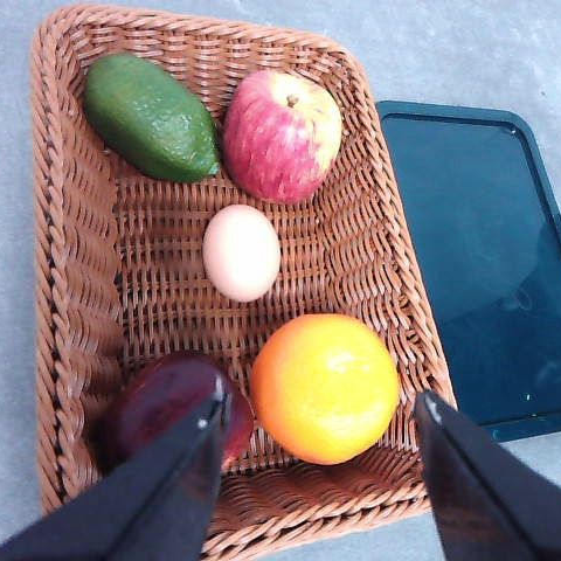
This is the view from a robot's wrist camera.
Planning a pinch grasp: is the egg at pixel (241, 251) narrower than the 20 millimetres finger gap?
(A) No (B) Yes
(A)
Where along the depth axis is the avocado at pixel (151, 117), counting from the camera?
(A) 291 millimetres (B) 160 millimetres
(A)
Width across the apple at pixel (281, 136), please.
(A) 17 millimetres (B) 68 millimetres (C) 33 millimetres
(B)
Please report the distance between the lens and the apple at pixel (281, 136).
(A) 160 millimetres (B) 295 millimetres
(B)
teleop here, will the avocado at pixel (151, 117) fit between the pads at 20 millimetres open?
(A) No (B) Yes
(A)
